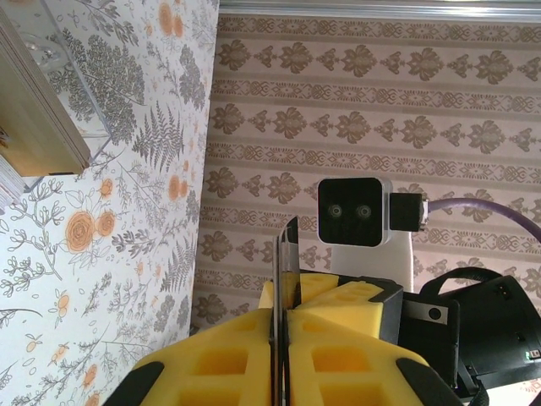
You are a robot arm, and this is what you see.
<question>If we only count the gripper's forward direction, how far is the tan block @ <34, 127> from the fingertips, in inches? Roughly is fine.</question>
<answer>3 inches.</answer>
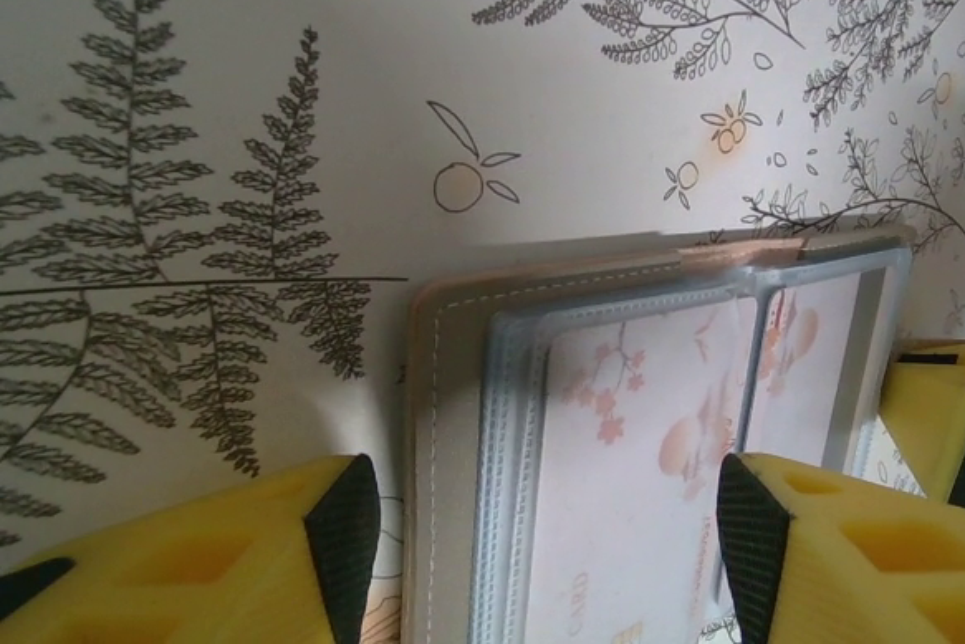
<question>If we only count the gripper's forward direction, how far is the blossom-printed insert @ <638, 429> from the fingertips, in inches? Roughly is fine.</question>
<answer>1 inch.</answer>
